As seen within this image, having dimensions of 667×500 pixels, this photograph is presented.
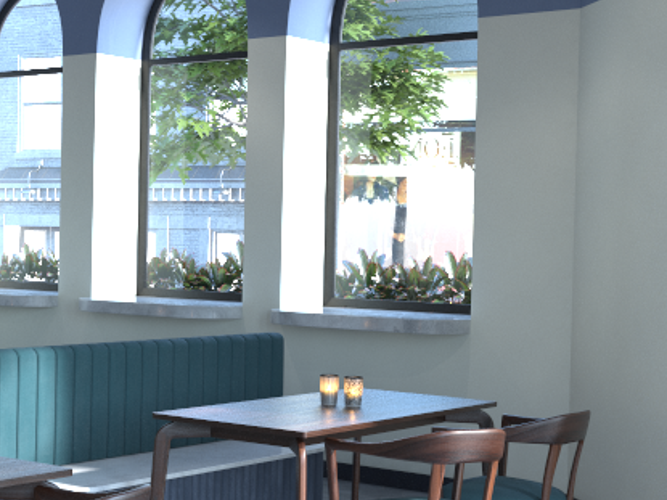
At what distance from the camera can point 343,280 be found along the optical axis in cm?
917

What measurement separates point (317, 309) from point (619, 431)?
2.27 meters

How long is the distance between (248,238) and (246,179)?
375 millimetres

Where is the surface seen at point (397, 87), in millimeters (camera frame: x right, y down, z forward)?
(389, -1005, 8966)

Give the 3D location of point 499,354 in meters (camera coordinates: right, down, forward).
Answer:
(0.90, 0.58, 8.02)

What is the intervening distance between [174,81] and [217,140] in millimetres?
581

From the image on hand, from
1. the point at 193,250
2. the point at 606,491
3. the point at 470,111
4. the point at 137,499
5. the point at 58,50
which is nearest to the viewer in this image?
the point at 137,499

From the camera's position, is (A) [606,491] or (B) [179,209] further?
(B) [179,209]

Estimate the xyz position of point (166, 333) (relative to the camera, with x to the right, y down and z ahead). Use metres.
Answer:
(-1.10, 0.55, 9.33)

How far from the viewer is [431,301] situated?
8827mm

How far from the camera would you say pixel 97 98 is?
9.71 meters

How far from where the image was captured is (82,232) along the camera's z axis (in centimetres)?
974

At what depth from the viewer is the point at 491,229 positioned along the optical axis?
8.06 meters

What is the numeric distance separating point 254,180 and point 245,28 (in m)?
1.26

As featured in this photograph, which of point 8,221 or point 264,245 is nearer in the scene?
point 264,245

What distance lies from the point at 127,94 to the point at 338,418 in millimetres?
5135

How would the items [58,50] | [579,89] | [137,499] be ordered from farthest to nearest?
1. [58,50]
2. [579,89]
3. [137,499]

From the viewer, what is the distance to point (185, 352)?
21.5 ft

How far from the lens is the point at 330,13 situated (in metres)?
9.18

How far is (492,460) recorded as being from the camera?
16.3 feet

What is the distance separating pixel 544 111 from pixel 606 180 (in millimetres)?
688

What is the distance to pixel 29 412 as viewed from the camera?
5.71 m

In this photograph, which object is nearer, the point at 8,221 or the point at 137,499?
the point at 137,499
